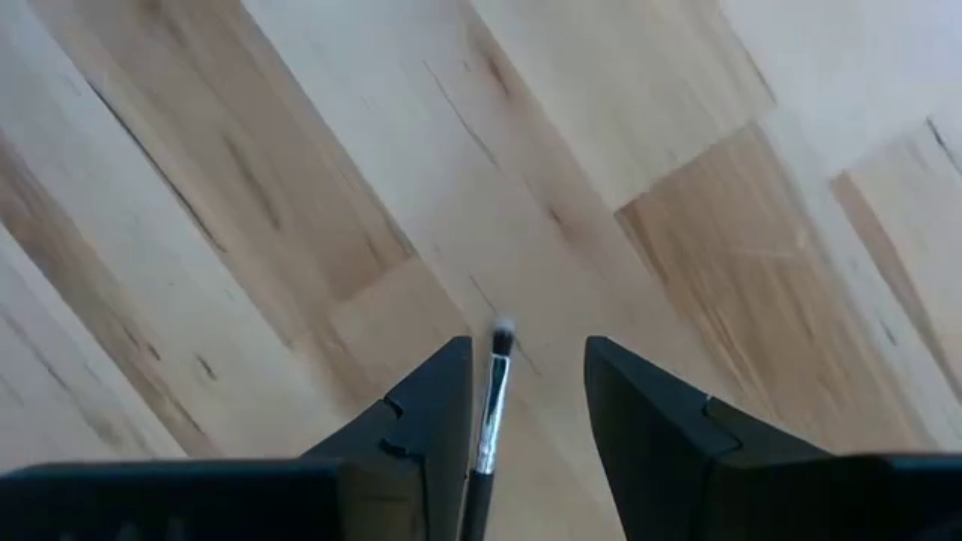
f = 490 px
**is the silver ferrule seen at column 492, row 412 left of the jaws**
yes

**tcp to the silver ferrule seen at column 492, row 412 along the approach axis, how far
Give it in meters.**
0.005

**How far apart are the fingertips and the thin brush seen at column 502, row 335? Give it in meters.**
0.012

